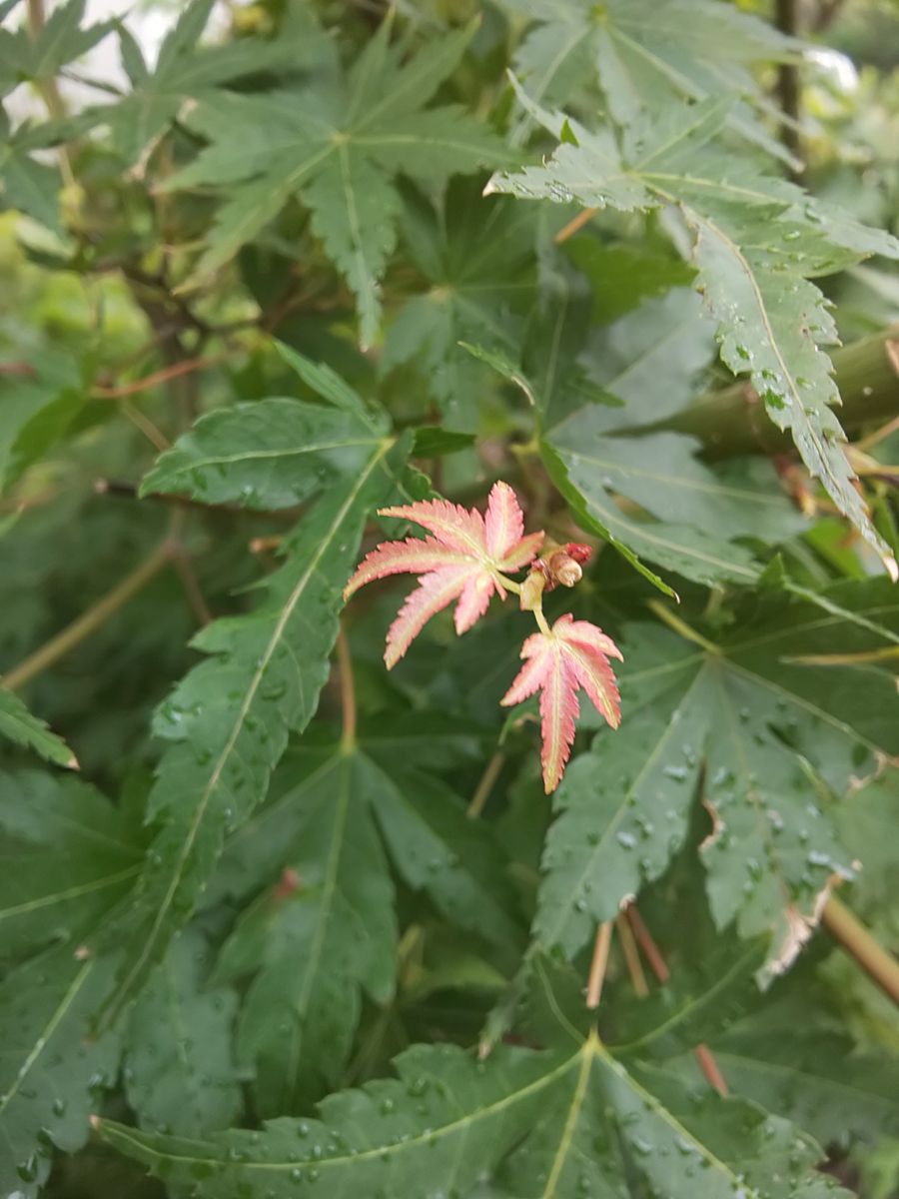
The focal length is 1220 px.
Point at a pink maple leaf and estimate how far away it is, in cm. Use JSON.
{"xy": [449, 562], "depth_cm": 13.0}
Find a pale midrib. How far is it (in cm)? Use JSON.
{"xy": [242, 717], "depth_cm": 15.8}
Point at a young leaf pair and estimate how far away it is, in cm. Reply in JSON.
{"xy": [473, 583], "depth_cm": 13.0}
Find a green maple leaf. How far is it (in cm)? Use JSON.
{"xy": [253, 654], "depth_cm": 16.2}
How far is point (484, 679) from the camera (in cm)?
20.6
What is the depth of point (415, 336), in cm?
20.4
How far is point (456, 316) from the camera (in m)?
0.202
